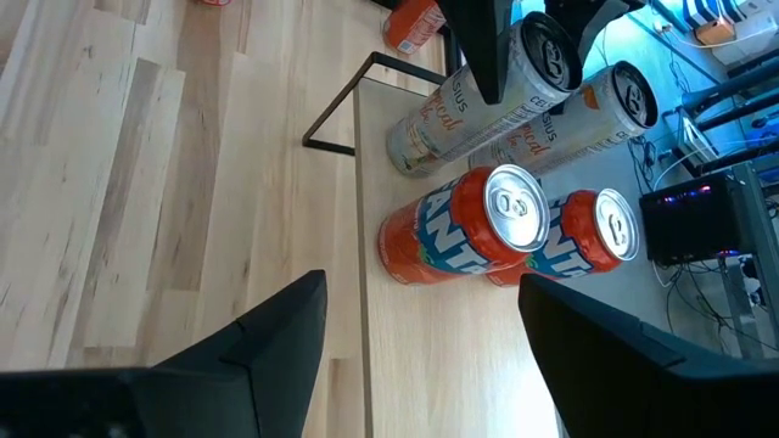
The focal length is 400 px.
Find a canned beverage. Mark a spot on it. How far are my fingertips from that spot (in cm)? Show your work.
Where the fingertips would meet: pixel (434, 286), depth ~ 10.9 cm
Canned beverage: pixel (466, 231), depth ~ 22.6 cm
Forward = object depth - fingertip depth = 22.6 - 10.9 = 11.7 cm
Right of the fingertips ~ 3.0 cm
Down from the fingertips ~ -1.1 cm
Straight-line distance = sqrt(forward**2 + right**2 + down**2) = sqrt(11.7**2 + 3.0**2 + (-1.1)**2) = 12.1 cm
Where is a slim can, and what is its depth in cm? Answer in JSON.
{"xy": [415, 22], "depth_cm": 54.2}
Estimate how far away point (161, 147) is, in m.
0.39
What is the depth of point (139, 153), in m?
0.38
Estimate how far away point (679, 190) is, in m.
2.52
